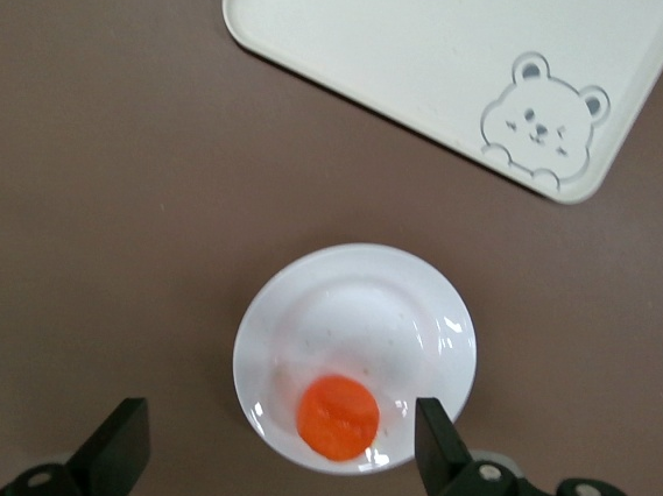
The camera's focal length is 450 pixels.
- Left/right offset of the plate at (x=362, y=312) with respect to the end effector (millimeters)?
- Right: 58 millimeters
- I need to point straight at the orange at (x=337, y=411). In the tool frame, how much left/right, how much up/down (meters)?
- Right: 0.033 meters, down: 0.118 meters
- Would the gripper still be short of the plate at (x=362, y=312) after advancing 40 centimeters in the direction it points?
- Nope
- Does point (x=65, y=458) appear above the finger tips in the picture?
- Nope
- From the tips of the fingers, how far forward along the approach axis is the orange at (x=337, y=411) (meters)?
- Roughly 0.236 meters
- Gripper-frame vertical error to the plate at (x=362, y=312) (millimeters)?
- Down: 32 millimeters
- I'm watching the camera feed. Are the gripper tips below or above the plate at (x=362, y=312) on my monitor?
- Below
